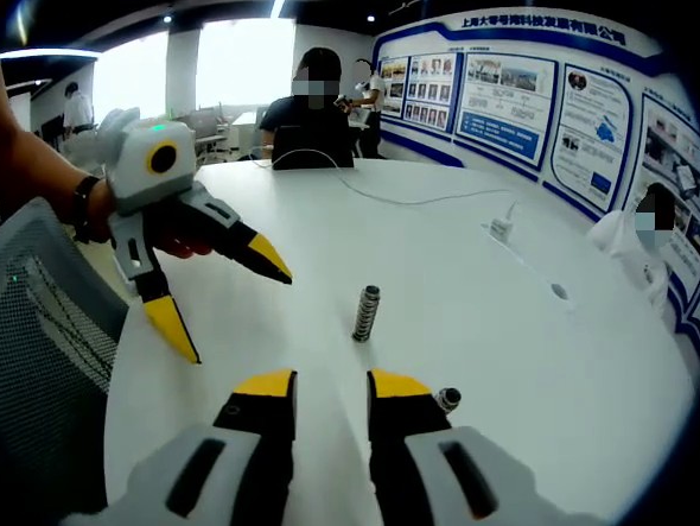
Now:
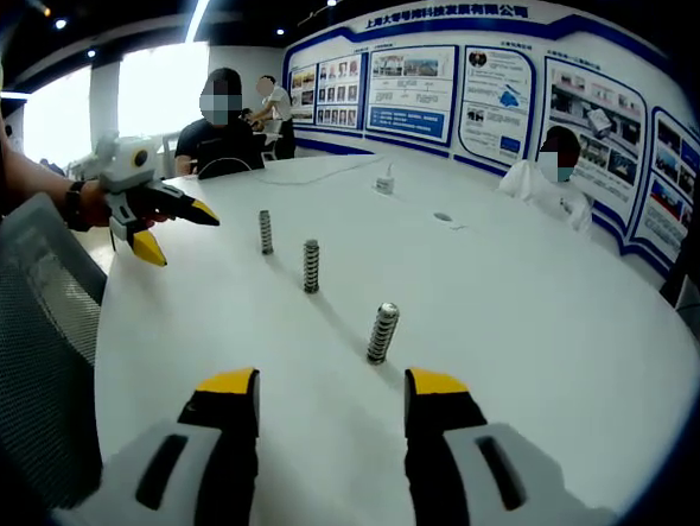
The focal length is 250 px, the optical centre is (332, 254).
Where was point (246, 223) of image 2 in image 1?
[329, 265]
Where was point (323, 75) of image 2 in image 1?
[414, 69]
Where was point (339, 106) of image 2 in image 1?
[430, 104]
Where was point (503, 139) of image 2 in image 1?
[595, 176]
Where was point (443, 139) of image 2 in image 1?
[534, 161]
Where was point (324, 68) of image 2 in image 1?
[416, 62]
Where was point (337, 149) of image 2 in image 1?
[424, 149]
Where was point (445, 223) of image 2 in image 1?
[561, 302]
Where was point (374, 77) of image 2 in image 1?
[468, 80]
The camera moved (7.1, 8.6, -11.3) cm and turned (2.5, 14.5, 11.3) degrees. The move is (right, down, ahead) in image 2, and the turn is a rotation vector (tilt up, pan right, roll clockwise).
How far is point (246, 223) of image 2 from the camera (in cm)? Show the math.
In image 1: (329, 265)
Lens distortion: small
With the camera's turn undone = (329, 265) rotated by (-2.5, -14.5, -11.3) degrees = (268, 283)
Parallax in y = 283 - 223 = 60 px
Pixels from centre = 283 - 254 = 29 px
Depth = (focal length * move down - pixels from centre * move ahead) / parallax = (250 * 8.6 - 29 * (-11.3)) / 60 = (2150 - (-327.7)) / 60 = 2477.7 / 60 = 41.3 cm
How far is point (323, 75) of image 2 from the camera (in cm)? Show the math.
In image 1: (414, 69)
Lens distortion: too large to triangulate
Depth: about 309.3 cm
